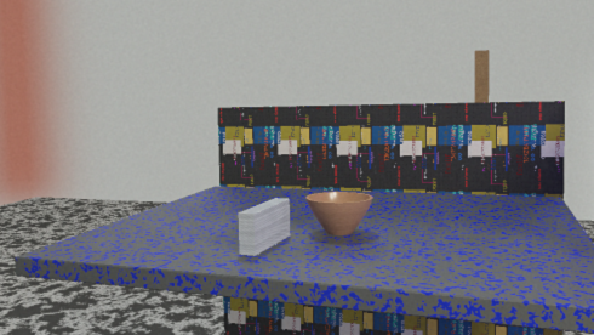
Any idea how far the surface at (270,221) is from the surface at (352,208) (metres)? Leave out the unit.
0.14
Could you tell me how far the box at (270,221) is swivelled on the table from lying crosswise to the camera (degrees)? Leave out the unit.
68
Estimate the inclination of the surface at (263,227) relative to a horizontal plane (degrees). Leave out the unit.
90
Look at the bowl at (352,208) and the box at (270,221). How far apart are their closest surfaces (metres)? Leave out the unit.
0.03
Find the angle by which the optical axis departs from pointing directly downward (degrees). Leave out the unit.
83
